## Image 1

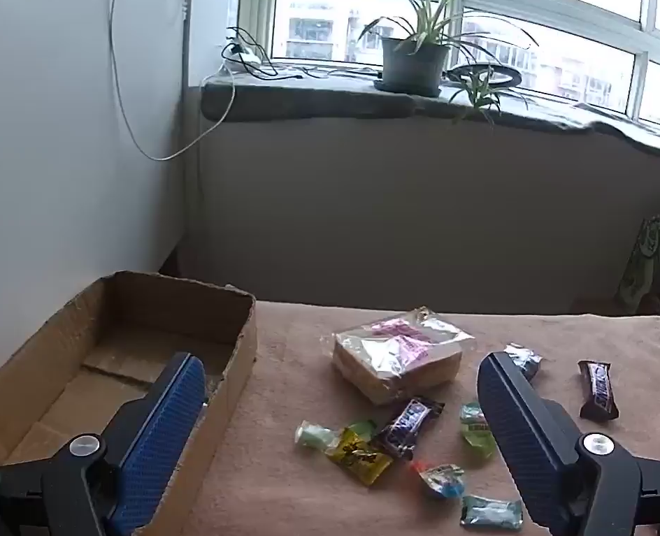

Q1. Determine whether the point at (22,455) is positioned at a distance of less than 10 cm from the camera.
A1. No.

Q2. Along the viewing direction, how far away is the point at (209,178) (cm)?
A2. 85.9 cm.

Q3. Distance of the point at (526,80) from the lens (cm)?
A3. 145.0 cm.

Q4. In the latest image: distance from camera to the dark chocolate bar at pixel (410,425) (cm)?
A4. 32.0 cm.

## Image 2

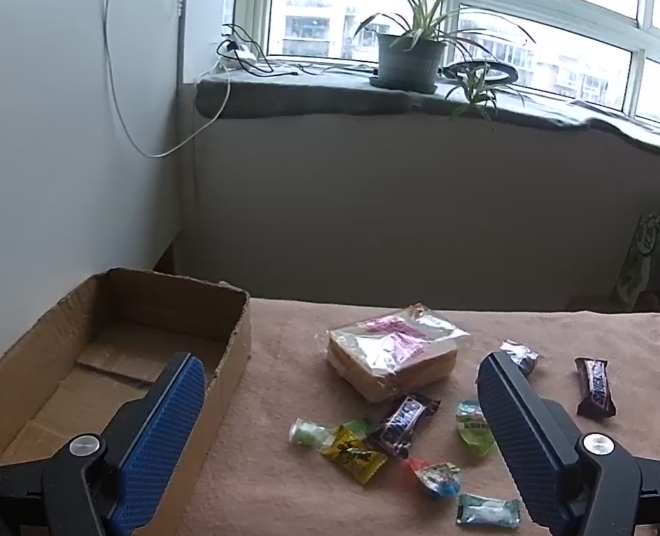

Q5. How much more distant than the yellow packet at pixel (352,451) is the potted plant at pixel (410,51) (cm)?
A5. 47.3 cm.

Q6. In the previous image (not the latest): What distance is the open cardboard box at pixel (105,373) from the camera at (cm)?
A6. 35.1 cm.

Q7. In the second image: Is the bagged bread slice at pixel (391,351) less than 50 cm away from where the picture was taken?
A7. Yes.

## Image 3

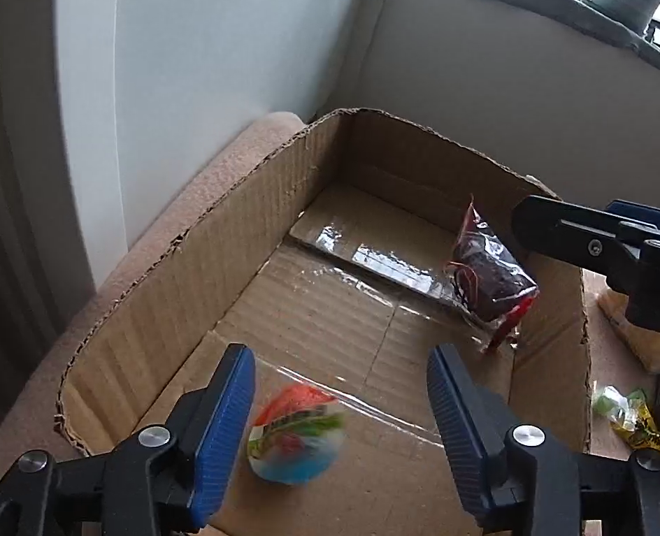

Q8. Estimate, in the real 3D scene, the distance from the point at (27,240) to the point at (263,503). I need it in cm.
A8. 18.0 cm.

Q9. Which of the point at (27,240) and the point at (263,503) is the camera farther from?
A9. The point at (27,240).

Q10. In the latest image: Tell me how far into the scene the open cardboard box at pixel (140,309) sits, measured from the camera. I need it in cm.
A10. 14.1 cm.

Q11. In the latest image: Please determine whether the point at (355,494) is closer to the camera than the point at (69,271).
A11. Yes.

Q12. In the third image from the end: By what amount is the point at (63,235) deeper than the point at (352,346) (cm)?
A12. 5.9 cm.

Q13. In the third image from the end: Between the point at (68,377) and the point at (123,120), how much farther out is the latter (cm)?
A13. 22.0 cm.

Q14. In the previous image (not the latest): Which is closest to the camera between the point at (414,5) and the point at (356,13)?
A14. The point at (414,5).

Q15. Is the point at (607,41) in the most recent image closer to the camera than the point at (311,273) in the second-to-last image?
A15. Yes.

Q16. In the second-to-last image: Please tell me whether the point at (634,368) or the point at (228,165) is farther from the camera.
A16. The point at (228,165).

